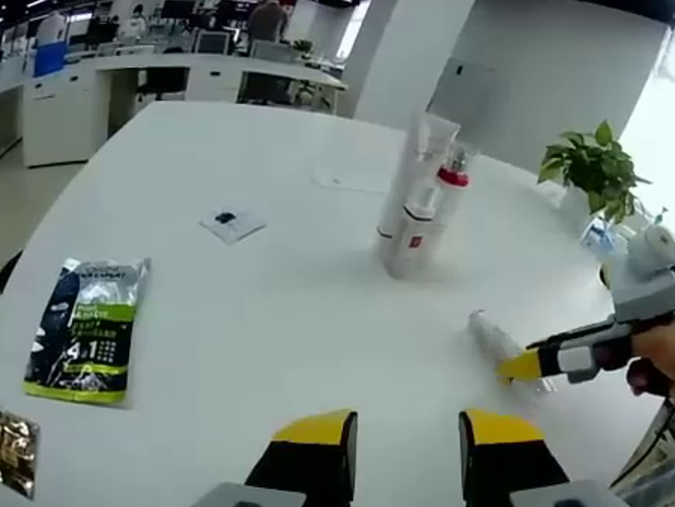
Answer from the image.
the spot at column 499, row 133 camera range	2.6 m
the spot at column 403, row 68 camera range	2.4 m
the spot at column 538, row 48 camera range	2.1 m
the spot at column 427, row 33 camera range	2.2 m
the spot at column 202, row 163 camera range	0.5 m
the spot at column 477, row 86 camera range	2.8 m
